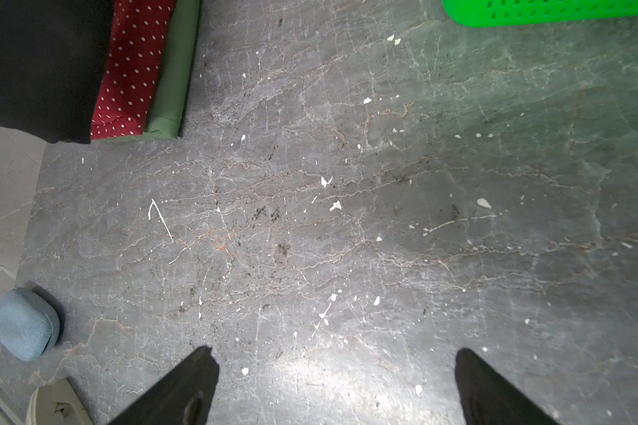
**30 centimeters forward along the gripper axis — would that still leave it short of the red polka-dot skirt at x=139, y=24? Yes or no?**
No

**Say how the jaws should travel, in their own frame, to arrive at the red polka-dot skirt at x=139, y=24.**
21.0 centimeters to the left / 14.3 centimeters up / 25.1 centimeters forward

